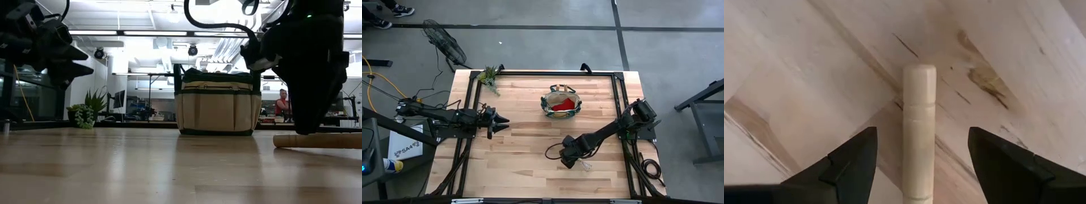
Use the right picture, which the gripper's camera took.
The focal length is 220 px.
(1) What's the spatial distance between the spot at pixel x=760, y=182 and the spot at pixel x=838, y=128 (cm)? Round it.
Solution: Best guess: 7 centimeters.
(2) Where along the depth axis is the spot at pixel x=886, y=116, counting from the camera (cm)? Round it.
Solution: Close to 13 centimeters.
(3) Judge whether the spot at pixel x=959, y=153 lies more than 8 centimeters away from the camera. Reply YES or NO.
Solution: YES.
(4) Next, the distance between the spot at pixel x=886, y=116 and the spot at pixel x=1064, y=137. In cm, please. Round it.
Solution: 10 centimeters or so.
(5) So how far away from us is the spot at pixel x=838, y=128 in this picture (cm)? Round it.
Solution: 13 centimeters, roughly.
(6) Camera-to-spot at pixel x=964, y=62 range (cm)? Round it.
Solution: Somewhere near 12 centimeters.
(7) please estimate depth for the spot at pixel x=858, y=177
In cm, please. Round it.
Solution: It's 8 centimeters away.
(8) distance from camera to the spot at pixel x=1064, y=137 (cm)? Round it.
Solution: 13 centimeters.
